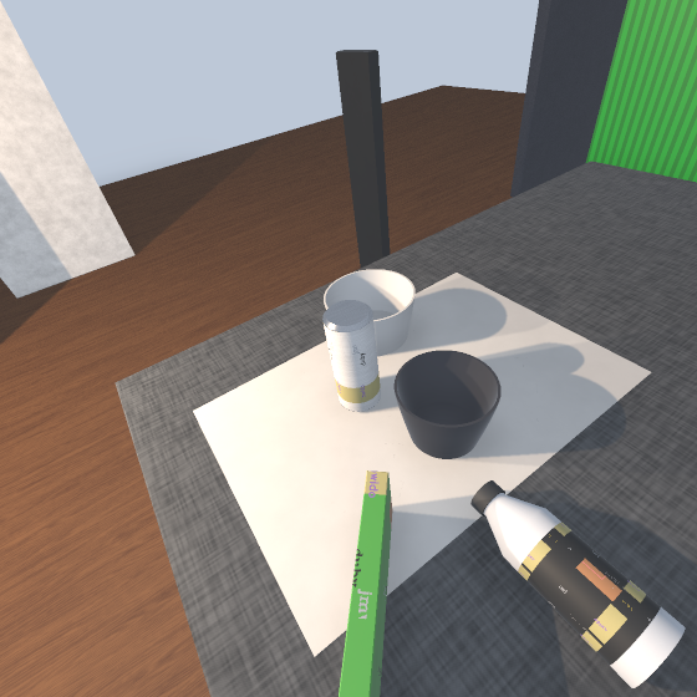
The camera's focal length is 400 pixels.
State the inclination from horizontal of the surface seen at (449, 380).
79 deg
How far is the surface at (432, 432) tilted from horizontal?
81 deg
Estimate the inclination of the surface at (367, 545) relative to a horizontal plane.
0 deg
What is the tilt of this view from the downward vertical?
48 deg
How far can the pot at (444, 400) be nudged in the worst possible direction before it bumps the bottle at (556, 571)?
0.043 m
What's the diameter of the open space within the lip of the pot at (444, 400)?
0.099 m
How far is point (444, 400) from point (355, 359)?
0.129 m
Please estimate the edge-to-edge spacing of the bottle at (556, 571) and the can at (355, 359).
0.161 m
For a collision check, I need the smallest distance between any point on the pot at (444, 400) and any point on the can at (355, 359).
0.031 m
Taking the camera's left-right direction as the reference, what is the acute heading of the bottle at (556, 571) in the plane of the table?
55 deg
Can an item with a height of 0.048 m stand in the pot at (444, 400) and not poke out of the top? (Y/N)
Y
